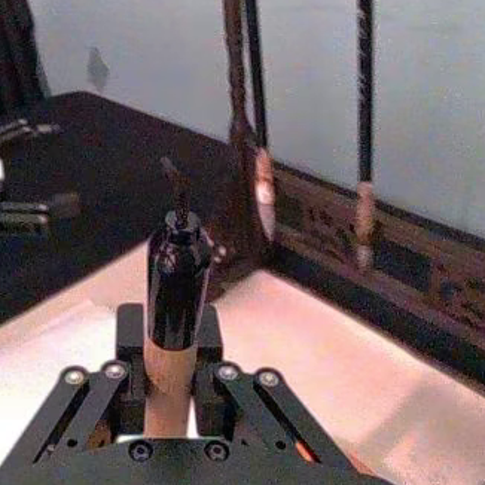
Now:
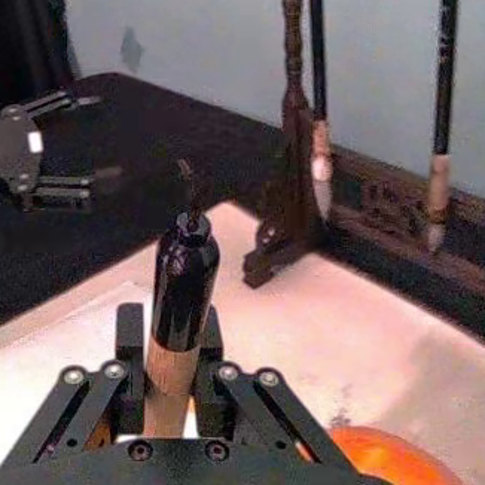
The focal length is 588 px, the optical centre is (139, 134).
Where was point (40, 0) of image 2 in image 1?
[8, 21]
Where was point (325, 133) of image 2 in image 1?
[266, 159]
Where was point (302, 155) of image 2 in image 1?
[248, 179]
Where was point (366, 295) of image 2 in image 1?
[309, 310]
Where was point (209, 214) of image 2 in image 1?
hidden
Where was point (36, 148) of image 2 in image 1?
out of view
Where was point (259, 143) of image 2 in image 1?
[217, 163]
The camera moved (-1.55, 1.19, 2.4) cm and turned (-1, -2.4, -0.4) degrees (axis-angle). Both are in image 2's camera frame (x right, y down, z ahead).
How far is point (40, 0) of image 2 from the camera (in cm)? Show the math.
Same point in image 1: (8, 21)
Lens distortion: small
Without the rotation = (8, 21) rotated by (1, 2.4, 0.4) degrees = (34, 10)
Disparity in y = 10 − 0 = 10 px
Pixels from centre = 10 − 134 = -124 px
Depth = (focal length × move down − pixels from centre × move ahead) ÷ disparity = (588 × 1.19 − (-124) × 2.4) ÷ 10 = (699.72 − (-297.6)) ÷ 10 = 997.32 ÷ 10 = 99.7 cm
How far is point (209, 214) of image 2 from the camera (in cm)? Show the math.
Same point in image 1: hidden, so can't triangulate
Depth by eye ≈ 53.6 cm
